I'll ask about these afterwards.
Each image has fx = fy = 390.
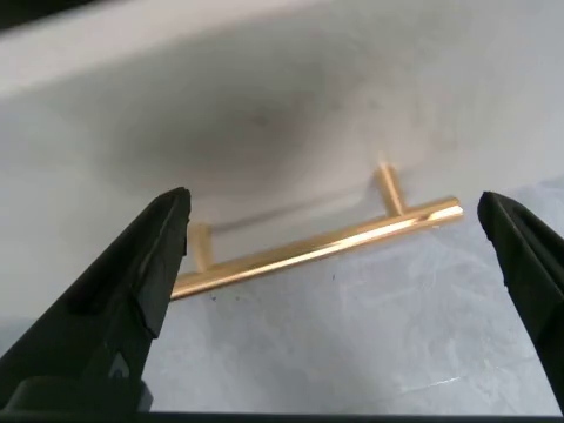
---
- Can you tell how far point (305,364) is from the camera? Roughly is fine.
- 24 inches
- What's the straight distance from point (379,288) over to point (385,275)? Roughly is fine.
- 1 inch
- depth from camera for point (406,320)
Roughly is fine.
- 23 inches
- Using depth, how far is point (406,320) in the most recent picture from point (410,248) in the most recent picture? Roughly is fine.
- 4 inches
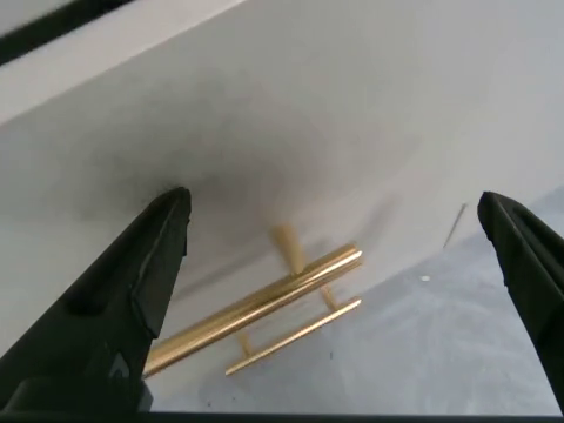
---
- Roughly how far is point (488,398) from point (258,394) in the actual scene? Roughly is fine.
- 13 inches
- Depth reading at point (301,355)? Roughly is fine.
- 23 inches
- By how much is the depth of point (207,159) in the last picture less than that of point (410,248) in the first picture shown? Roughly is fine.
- 19 inches
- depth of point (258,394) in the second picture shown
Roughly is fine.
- 24 inches
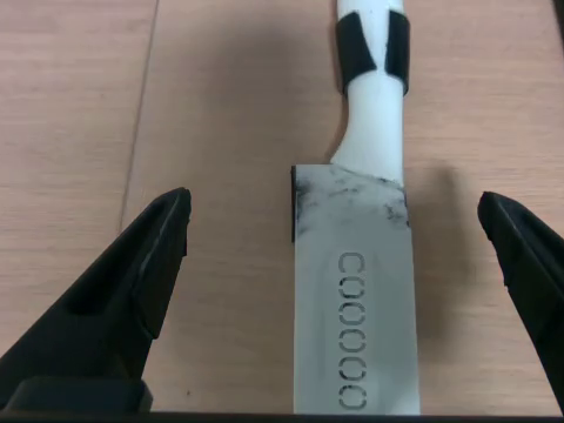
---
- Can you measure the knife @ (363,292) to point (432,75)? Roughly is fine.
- 5 inches
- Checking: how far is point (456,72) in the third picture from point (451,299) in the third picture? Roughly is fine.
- 4 inches
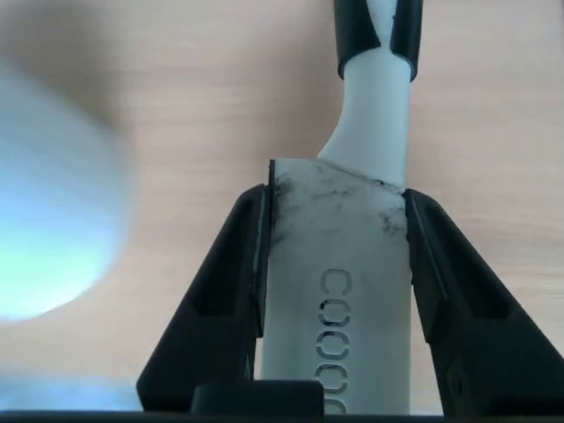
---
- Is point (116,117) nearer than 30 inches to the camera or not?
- yep
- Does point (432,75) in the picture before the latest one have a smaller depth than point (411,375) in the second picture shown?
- yep
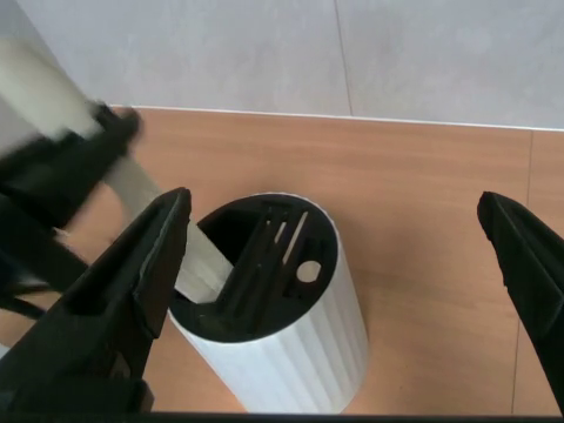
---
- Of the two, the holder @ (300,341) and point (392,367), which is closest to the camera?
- the holder @ (300,341)
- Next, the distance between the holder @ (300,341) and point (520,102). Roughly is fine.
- 20 inches
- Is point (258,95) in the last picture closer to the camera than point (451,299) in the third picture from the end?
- nope
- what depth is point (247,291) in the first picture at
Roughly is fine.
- 26 inches
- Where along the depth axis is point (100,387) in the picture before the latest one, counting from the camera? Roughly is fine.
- 12 inches
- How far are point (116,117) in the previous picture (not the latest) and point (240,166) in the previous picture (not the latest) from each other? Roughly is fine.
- 6 inches
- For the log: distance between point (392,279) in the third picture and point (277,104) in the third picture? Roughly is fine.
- 4 inches
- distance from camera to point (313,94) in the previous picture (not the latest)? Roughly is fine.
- 13 inches
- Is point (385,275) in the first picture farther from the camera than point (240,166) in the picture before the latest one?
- yep
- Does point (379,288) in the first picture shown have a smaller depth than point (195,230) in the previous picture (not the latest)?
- nope
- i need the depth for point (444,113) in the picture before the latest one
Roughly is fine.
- 12 inches
